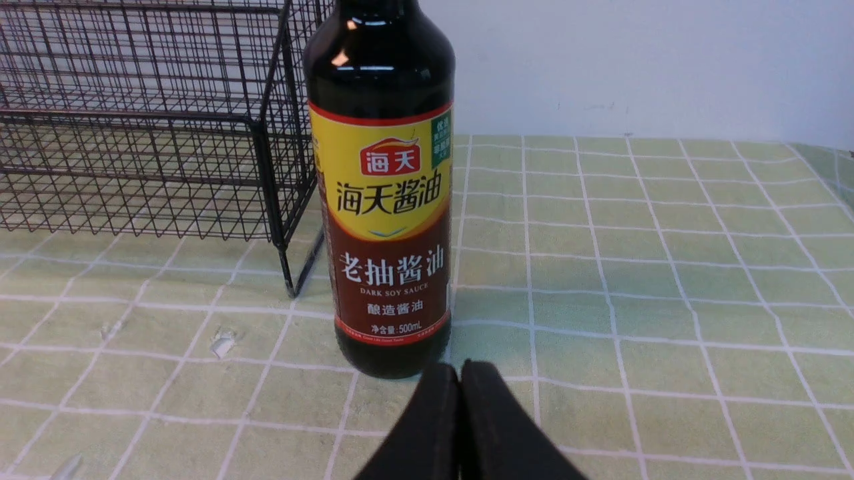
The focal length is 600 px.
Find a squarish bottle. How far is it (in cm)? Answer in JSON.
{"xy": [377, 61], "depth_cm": 21.2}
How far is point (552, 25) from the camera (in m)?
0.520
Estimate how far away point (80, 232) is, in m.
0.451
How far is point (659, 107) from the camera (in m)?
0.559
